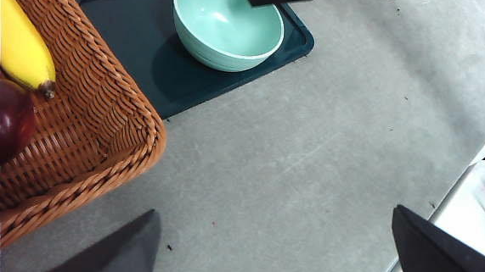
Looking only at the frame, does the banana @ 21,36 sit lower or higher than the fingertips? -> higher
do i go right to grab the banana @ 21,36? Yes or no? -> no
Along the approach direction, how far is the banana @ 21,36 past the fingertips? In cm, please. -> 20.1 centimeters
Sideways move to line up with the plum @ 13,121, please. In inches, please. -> 7.2 inches left
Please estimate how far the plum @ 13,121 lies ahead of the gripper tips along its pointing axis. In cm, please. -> 14.5 centimeters
